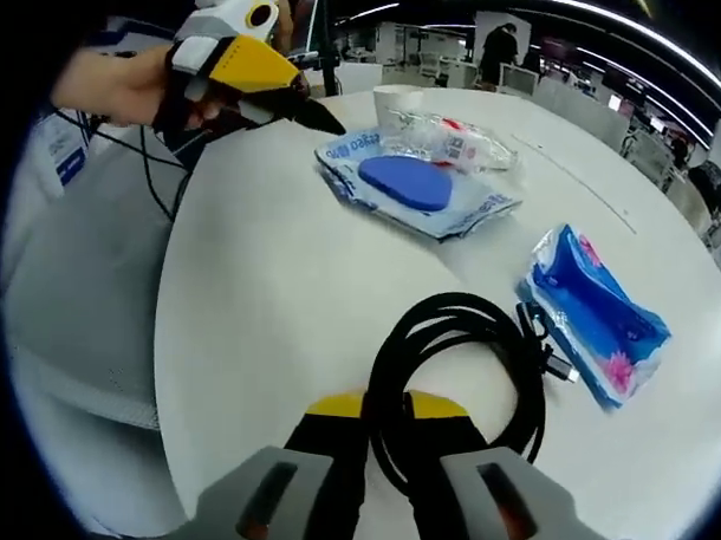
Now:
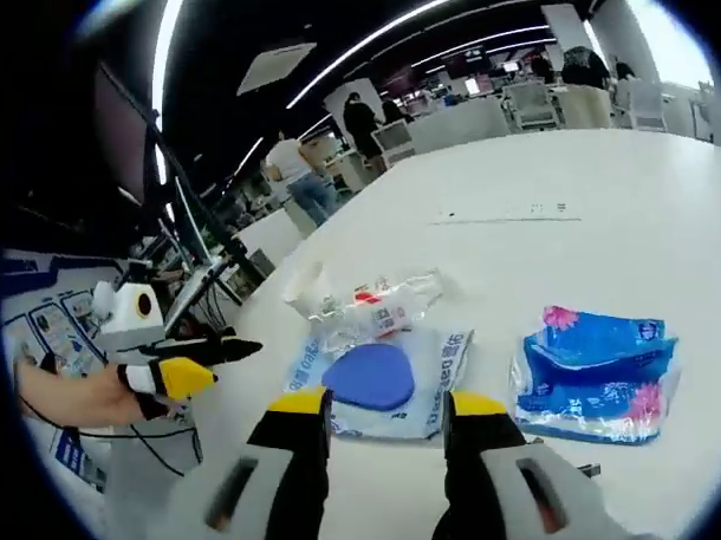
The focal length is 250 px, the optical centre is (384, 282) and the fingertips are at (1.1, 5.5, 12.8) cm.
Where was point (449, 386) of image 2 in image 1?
[485, 214]
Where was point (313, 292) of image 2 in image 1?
[403, 98]
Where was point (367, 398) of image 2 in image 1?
[398, 188]
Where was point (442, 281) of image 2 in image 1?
[514, 165]
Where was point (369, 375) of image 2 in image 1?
[409, 176]
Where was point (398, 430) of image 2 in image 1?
[416, 222]
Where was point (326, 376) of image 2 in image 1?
[366, 161]
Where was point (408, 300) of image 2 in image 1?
[484, 149]
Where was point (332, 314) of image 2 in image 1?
[411, 121]
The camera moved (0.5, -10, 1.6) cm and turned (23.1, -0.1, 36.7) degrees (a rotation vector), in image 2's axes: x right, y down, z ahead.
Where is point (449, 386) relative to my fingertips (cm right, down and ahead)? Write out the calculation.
In image 1: (485, 214)
Lens distortion: too large to triangulate
Depth by eye ≈ 17.7 cm
Right of the camera ≈ 5.0 cm
Down from the camera ≈ 8.1 cm
Offset = (right, down, depth) - fingertips = (5.0, 8.1, 17.7) - (1.1, 5.5, 12.8) = (3.9, 2.6, 4.9) cm
Between the fingers? no
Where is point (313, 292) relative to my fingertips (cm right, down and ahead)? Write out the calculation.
In image 1: (403, 98)
Lens distortion: too large to triangulate
Depth by eye ≈ 29.5 cm
Right of the camera ≈ -8.6 cm
Down from the camera ≈ 1.2 cm
Offset = (right, down, depth) - fingertips = (-8.6, 1.2, 29.5) - (1.1, 5.5, 12.8) = (-9.7, -4.3, 16.7) cm
Between the fingers? no
